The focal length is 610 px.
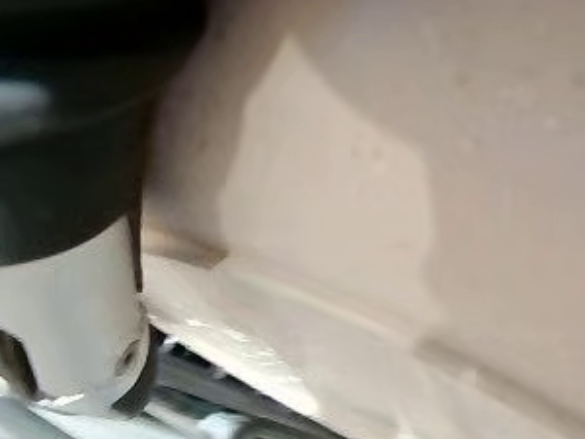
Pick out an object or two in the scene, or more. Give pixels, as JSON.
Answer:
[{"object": "plate", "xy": [568, 157]}]

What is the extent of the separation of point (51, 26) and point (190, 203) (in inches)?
1.65

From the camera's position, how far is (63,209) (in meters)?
0.092

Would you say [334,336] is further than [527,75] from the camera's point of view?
Yes

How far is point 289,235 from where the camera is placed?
0.317ft

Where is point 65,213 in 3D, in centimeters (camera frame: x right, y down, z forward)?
(-3.3, -0.1, 9.2)

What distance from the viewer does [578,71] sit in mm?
65

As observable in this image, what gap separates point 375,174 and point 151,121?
35 millimetres

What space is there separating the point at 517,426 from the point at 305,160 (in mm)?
60

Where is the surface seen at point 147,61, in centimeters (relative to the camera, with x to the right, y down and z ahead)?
(-1.7, -1.8, 7.2)

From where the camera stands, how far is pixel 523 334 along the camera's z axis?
8.7 cm

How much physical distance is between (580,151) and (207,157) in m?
0.052

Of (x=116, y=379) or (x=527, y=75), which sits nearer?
(x=527, y=75)

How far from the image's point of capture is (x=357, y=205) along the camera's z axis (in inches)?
3.42

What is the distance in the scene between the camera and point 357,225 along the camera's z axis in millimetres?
89

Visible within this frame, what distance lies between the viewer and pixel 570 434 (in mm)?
97

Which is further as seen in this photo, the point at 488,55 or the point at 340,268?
the point at 340,268

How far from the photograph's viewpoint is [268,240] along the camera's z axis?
0.327ft
